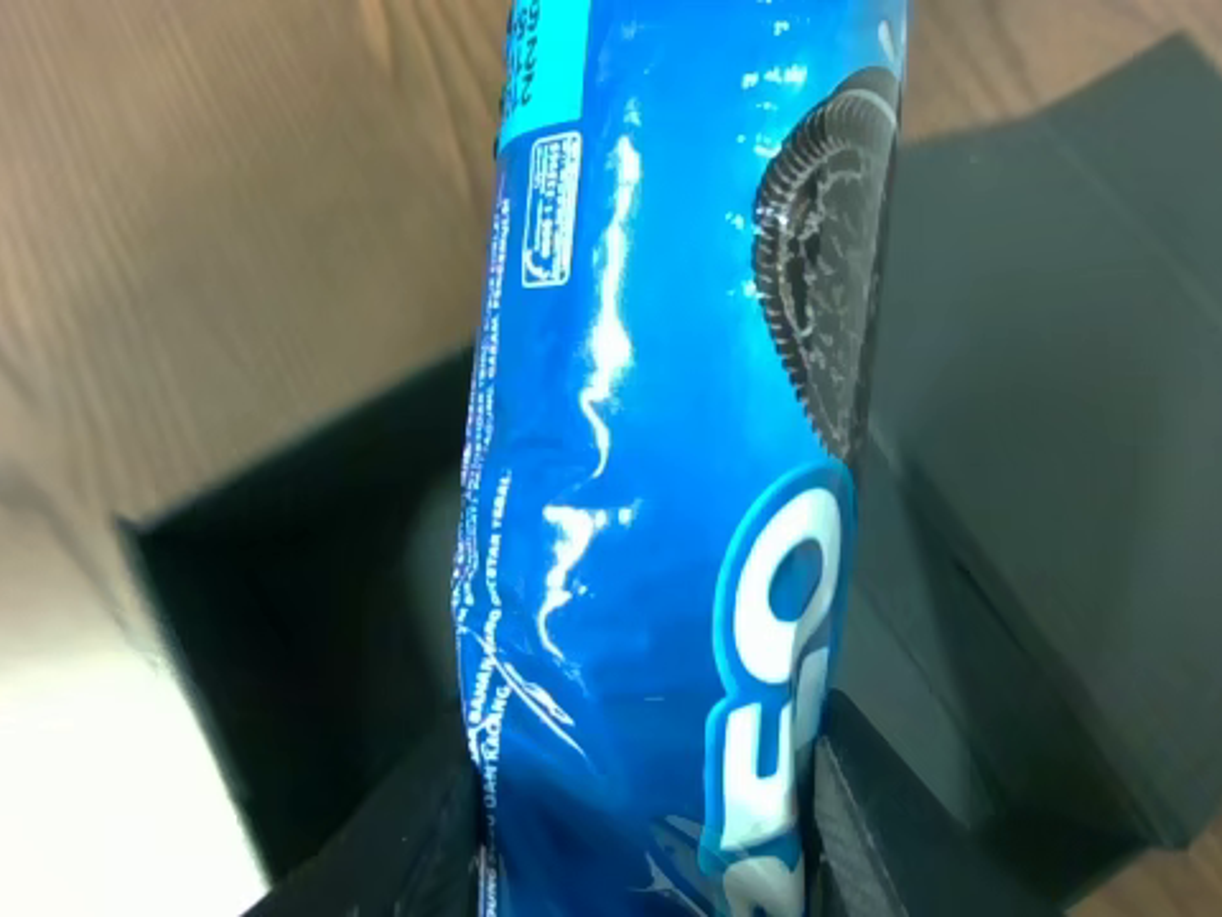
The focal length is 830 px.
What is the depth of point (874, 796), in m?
0.071
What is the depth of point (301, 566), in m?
0.290
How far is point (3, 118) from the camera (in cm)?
35.1
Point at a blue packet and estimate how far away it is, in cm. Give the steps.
Pixel: (698, 138)
Opposite edges: (469, 435), (852, 474)
Apparent span = √((852 − 469)² + (474 − 435)²) = 385 px
True span ≈ 3.7 cm
Depth = focal length × true span ÷ apparent span = 830 × 3.7 ÷ 385 = 8.0 cm
